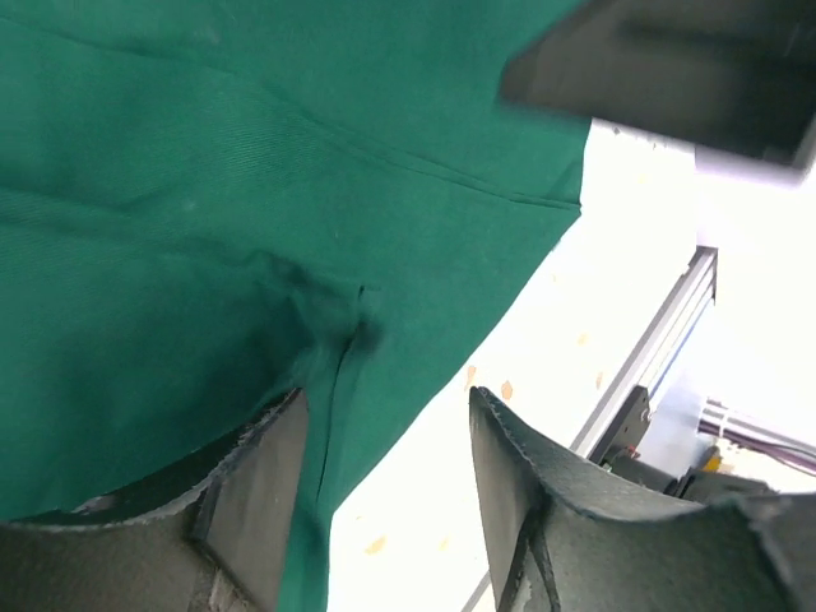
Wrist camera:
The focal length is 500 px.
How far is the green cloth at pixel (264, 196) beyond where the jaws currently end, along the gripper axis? 4.6 cm.
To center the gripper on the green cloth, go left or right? Left.
